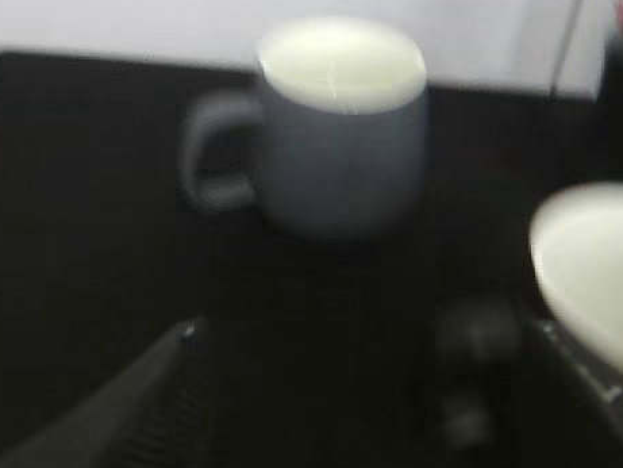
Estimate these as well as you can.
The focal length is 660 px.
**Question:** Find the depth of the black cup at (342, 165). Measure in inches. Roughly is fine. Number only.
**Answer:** 11

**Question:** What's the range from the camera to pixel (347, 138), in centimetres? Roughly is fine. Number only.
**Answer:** 28

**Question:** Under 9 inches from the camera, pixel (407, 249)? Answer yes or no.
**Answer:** No.

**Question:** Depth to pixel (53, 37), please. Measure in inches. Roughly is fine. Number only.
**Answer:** 18

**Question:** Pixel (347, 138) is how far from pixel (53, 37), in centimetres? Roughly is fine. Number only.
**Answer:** 27

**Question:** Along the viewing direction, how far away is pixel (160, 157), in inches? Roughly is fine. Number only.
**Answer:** 14

